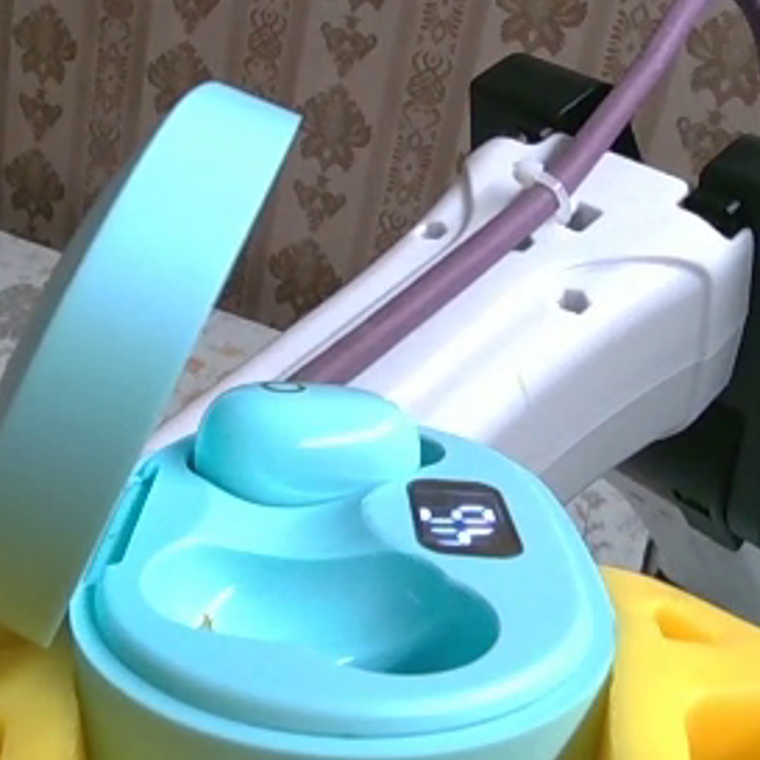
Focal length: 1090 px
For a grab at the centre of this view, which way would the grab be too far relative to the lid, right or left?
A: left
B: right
B: right
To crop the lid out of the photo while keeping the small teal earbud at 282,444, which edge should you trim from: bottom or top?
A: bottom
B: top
B: top
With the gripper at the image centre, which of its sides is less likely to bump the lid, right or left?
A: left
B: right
B: right
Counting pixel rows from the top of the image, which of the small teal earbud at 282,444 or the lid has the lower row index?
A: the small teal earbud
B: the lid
B: the lid
